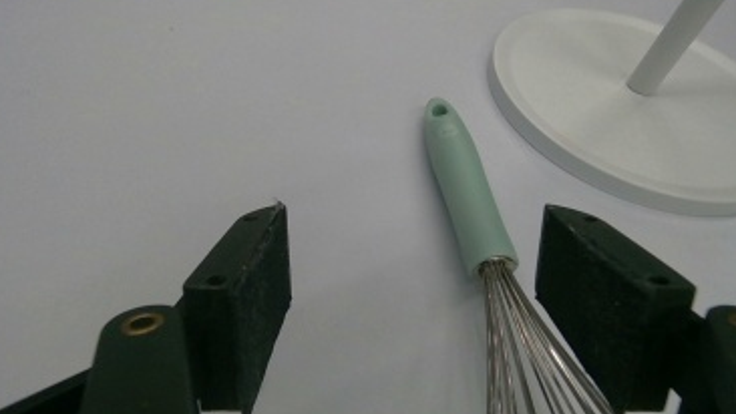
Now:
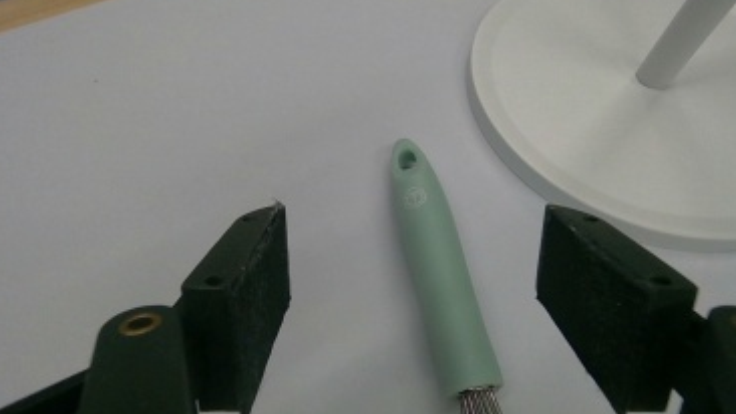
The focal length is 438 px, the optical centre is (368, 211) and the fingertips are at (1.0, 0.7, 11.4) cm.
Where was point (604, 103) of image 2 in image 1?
[601, 99]
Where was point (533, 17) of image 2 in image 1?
[544, 35]
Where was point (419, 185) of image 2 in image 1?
[451, 124]
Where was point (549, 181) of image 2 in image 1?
[559, 145]
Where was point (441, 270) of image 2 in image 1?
[469, 181]
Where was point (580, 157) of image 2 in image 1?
[584, 132]
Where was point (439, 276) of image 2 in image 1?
[467, 185]
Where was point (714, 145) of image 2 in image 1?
[690, 139]
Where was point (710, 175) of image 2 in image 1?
[688, 159]
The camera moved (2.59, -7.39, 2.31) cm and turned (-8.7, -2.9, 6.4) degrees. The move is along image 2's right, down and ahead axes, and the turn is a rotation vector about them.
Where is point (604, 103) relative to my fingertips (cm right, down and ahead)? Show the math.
In image 1: (601, 99)
Lens distortion: small
With the camera's turn undone = (601, 99) rotated by (8.7, 2.9, -6.4) degrees = (626, -9)
Shift in y = -9 - 103 = -112 px
Pixels from centre = -9 - 211 = -220 px
Depth = (focal length · move down - pixels from centre · move ahead) / shift = (438 · (-7.39) - (-220) · 2.31) / (-112) = (-3236.82 - (-508.2)) / (-112) = -2728.62 / (-112) = 24.4 cm
Right of the camera ≈ 13.3 cm
Down from the camera ≈ -6.1 cm
Offset = (right, down, depth) - fingertips = (13.3, -6.1, 24.4) - (1.0, 0.7, 11.4) = (12.3, -6.8, 13.0) cm
Would the fingertips close on that exact spot? no
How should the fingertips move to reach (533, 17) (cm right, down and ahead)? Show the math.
In image 1: (544, 35)
Lens distortion: small
With the camera's turn undone = (544, 35) rotated by (8.7, 2.9, -6.4) degrees = (559, -76)
Shift in y = -76 - 17 = -93 px
Pixels from centre = -76 - 211 = -287 px
Depth = (focal length · move down - pixels from centre · move ahead) / shift = (438 · (-7.39) - (-287) · 2.31) / (-93) = (-3236.82 - (-662.97)) / (-93) = -2573.85 / (-93) = 27.7 cm
Right of the camera ≈ 10.6 cm
Down from the camera ≈ -12.4 cm
Offset = (right, down, depth) - fingertips = (10.6, -12.4, 27.7) - (1.0, 0.7, 11.4) = (9.6, -13.1, 16.3) cm
Would the fingertips close on that exact spot? no
